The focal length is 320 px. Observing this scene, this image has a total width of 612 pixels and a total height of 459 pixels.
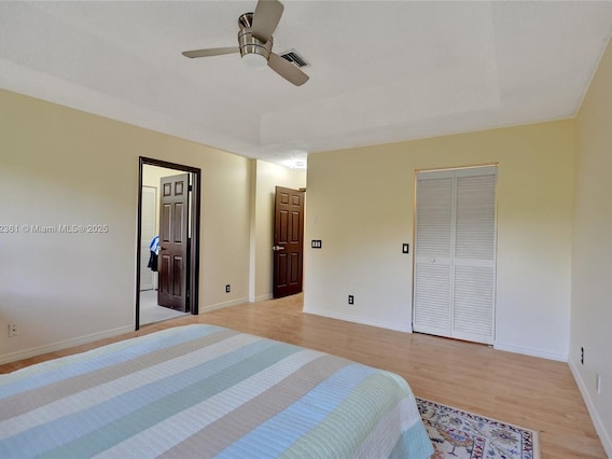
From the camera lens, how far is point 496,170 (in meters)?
3.46

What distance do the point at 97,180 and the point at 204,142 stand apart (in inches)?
57.3

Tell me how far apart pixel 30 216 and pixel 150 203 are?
3.35m

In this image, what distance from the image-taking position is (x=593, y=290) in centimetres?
222

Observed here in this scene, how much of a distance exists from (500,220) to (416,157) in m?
1.22

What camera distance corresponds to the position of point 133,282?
3.82 meters

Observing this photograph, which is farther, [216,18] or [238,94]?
[238,94]

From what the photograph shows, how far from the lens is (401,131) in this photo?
3645mm

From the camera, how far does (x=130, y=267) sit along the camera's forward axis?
380 cm

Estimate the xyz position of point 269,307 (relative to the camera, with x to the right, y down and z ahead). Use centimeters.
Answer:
(-57, 125, 505)

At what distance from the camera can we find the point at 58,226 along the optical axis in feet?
10.5

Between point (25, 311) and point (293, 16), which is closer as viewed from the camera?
point (293, 16)

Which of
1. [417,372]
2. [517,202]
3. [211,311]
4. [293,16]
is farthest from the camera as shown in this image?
[211,311]

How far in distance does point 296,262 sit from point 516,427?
14.9ft

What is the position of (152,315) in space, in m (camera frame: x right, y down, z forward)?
(-2.17, 1.21, 4.52)

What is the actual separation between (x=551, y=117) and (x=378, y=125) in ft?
5.55

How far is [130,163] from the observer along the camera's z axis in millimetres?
3769

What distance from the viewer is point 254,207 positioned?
17.6ft

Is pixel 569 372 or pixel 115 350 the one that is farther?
pixel 569 372

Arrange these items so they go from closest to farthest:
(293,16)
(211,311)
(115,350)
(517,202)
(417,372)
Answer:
(115,350)
(293,16)
(417,372)
(517,202)
(211,311)

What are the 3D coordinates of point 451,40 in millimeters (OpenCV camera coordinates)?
(1114, -1440, 2367)

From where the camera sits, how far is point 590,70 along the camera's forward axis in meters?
2.23

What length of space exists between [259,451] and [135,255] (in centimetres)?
348
